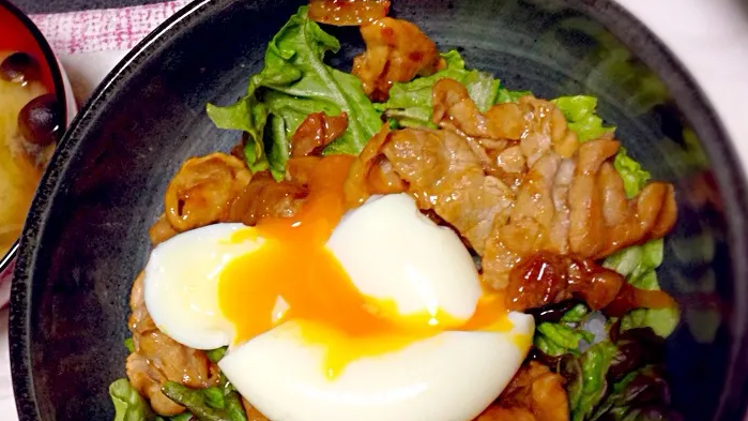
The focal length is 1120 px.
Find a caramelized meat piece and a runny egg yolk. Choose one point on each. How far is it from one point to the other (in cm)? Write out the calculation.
Caramelized meat piece: pixel (514, 182), depth ≈ 24.8 cm
Runny egg yolk: pixel (325, 284), depth ≈ 24.3 cm
Difference in the image plane ≈ 4.8 cm
Depth difference = 24.8 - 24.3 = 0.5 cm
Distance = sqrt(difference in the image plane^2 + depth difference^2) = sqrt(4.8^2 + 0.5^2) = 4.8 cm
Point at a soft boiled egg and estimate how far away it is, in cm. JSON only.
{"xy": [344, 318], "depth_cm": 24.1}
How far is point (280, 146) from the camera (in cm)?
26.9
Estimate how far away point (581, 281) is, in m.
0.231
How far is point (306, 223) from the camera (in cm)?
24.8
